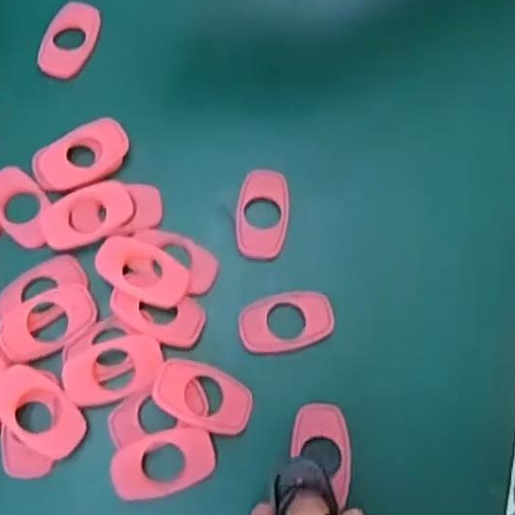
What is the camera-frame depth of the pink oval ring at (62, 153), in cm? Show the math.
Edges: (33, 173), (128, 137)
True span across the line of sight ≈ 3.7 cm
Span in the image = sqrt((128 - 33)^2 + (173 - 137)^2) = 102 px
Focal length ≈ 710 px
Depth = focal length * true span / span in the image = 710 * 3.7 / 102 = 25.8 cm
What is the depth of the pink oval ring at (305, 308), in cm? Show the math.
Edges: (238, 329), (334, 315)
True span across the line of sight ≈ 3.3 cm
Span in the image = sqrt((334 - 238)^2 + (329 - 315)^2) = 97 px
Depth = focal length * true span / span in the image = 710 * 3.3 / 97 = 24.2 cm
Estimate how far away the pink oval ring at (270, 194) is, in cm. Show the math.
Edges: (267, 170), (258, 260)
True span across the line of sight ≈ 3.3 cm
Span in the image = sqrt((267 - 258)^2 + (260 - 170)^2) = 90 px
Depth = focal length * true span / span in the image = 710 * 3.3 / 90 = 26.0 cm
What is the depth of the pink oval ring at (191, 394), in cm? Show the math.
Edges: (154, 380), (251, 413)
True span across the line of sight ≈ 3.3 cm
Span in the image = sqrt((251 - 154)^2 + (413 - 380)^2) = 102 px
Depth = focal length * true span / span in the image = 710 * 3.3 / 102 = 23.0 cm
